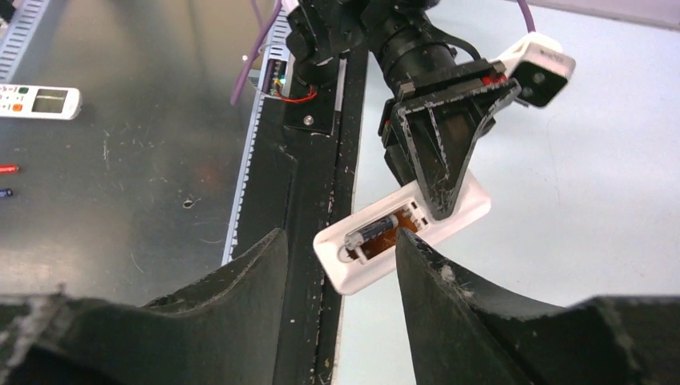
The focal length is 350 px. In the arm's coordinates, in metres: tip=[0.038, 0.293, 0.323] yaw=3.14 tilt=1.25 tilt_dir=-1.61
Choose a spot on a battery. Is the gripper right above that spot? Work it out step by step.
Battery: pixel (386, 224)
Spot straight below the gripper: (327, 266)
Offset right in the image ≈ 0.040 m
Offset up in the image ≈ 0.029 m
Image right, in the arm's axes = (cos(yaw), sin(yaw)) = (cos(3.14), sin(3.14)) = (-1.000, 0.002)
Image up, in the arm's axes = (-sin(yaw), cos(yaw)) = (-0.002, -1.000)
Move = offset right × image right + offset up × image up = 0.040 × (-1.000, 0.002) + 0.029 × (-0.002, -1.000) = (-0.040, -0.029) m
New position = tip + move = (0.038, 0.293) + (-0.040, -0.029) = (-0.002, 0.264) m
Distance to move = √((-0.040)² + (-0.029)²) = 0.049 m
Lined up (within 0.02 m)? 0.049 ≥ 0.02, so no
